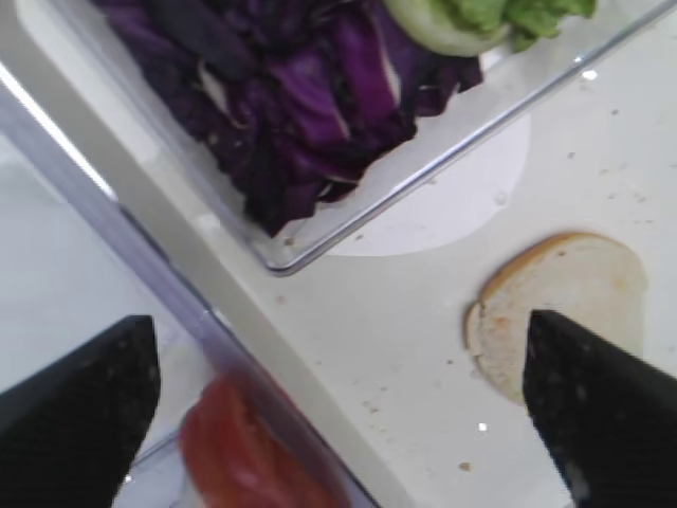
How far back from the lens is the cabbage seen at (285, 101)? Use a full sentence.
Answer: From the look of it, the cabbage seen at (285, 101) is 17.9 cm from the camera.
Can you tell how far pixel (205, 42) is from the camera? Use a full sentence.
Answer: From where the picture was taken, pixel (205, 42) is about 16.5 cm away.
Distance from pixel (360, 125) to pixel (180, 472)? Use a full sentence.
Answer: Pixel (180, 472) and pixel (360, 125) are 17.5 cm apart.
Distance of pixel (8, 451) from the lens? Use a full sentence.
Answer: In this image, the depth of pixel (8, 451) is roughly 6.9 cm.
Say whether pixel (206, 268) is located less than 40 cm from the camera that shot this. Return a boolean.
Answer: true
